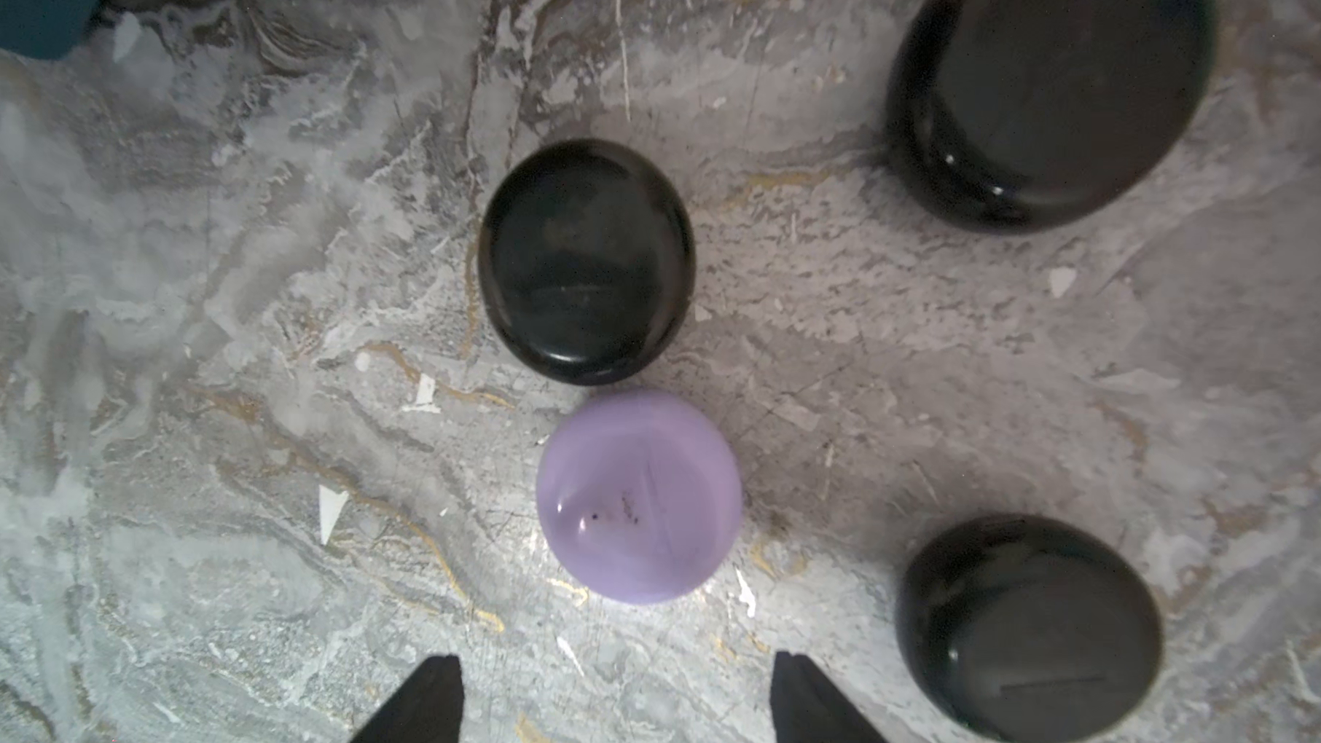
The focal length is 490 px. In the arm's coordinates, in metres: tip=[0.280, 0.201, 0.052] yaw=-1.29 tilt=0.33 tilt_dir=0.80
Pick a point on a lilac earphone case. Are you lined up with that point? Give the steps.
Lilac earphone case: pixel (640, 497)
Spot straight below the gripper: (640, 610)
Gap right in the image ≈ 0.000 m
Gap up in the image ≈ 0.027 m
Image right, in the arm's axes = (cos(yaw), sin(yaw)) = (cos(-1.29), sin(-1.29)) = (0.277, -0.961)
Image up, in the arm's axes = (-sin(yaw), cos(yaw)) = (0.961, 0.277)
Move = gap right × image right + gap up × image up = 0.000 × (0.277, -0.961) + 0.027 × (0.961, 0.277) = (0.026, 0.007) m
Target = tip + move = (0.280, 0.201) + (0.026, 0.007) = (0.306, 0.208) m
Distance to move = √(0.026² + 0.007²) = 0.027 m
Lined up (within 0.02 m)? 0.027 ≥ 0.02, so no
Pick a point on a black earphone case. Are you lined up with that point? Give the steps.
Black earphone case: pixel (586, 261)
Spot straight below the gripper: (640, 610)
Gap right in the image ≈ -0.012 m
Gap up in the image ≈ 0.075 m
Image right, in the arm's axes = (cos(yaw), sin(yaw)) = (cos(-1.29), sin(-1.29)) = (0.277, -0.961)
Image up, in the arm's axes = (-sin(yaw), cos(yaw)) = (0.961, 0.277)
Move = gap right × image right + gap up × image up = -0.012 × (0.277, -0.961) + 0.075 × (0.961, 0.277) = (0.069, 0.032) m
Target = tip + move = (0.280, 0.201) + (0.069, 0.032) = (0.349, 0.233) m
Distance to move = √(0.069² + 0.032²) = 0.076 m
Lined up (within 0.02 m)? 0.076 ≥ 0.02, so no
